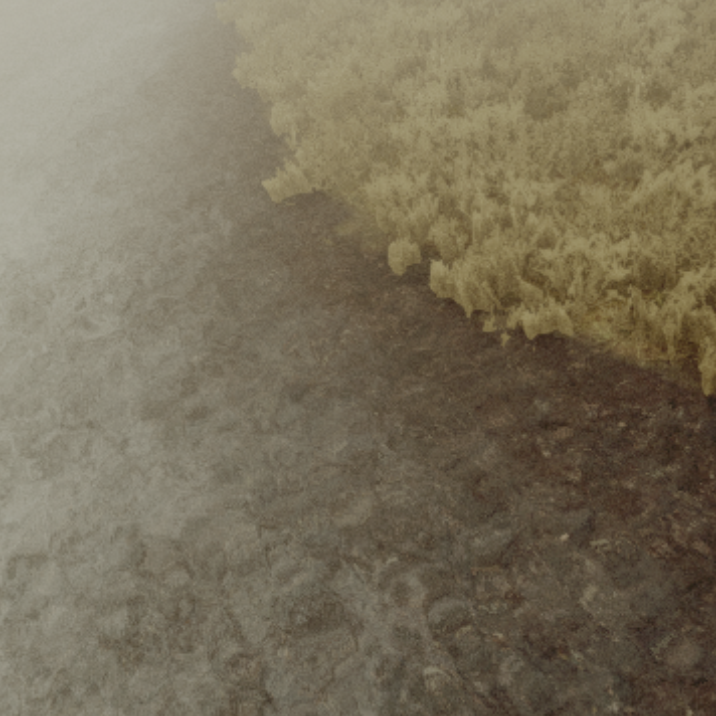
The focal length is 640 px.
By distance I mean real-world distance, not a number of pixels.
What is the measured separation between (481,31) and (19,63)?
10930 mm

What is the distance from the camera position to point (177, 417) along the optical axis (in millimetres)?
5181

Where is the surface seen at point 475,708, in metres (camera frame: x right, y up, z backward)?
(0.58, -1.81, -3.37)

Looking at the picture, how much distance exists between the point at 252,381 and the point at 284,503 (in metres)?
1.25

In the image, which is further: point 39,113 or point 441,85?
point 39,113

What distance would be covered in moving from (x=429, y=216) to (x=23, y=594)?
4.50 m

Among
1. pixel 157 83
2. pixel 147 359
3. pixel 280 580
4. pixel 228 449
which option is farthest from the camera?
pixel 157 83

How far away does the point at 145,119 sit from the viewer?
9542 millimetres

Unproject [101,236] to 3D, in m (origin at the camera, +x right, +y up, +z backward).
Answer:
(-3.13, 1.47, -7.49)

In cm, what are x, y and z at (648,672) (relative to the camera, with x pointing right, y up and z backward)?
(141, -157, -338)

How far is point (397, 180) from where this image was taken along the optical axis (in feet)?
19.0

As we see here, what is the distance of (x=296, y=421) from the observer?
490 centimetres

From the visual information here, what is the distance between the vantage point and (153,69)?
10.9m

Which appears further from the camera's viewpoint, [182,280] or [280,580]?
[182,280]

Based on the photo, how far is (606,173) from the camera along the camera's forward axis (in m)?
6.17

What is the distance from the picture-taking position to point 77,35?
45.2 ft

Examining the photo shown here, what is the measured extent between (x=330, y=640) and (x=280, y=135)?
20.6 feet

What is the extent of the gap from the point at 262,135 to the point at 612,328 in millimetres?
5204

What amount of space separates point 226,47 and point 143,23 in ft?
11.8

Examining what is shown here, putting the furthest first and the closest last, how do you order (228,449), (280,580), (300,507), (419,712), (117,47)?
(117,47), (228,449), (300,507), (280,580), (419,712)

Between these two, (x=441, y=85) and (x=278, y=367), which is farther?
(x=441, y=85)

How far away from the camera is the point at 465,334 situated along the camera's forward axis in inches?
203

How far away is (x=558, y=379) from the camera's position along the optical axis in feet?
15.4
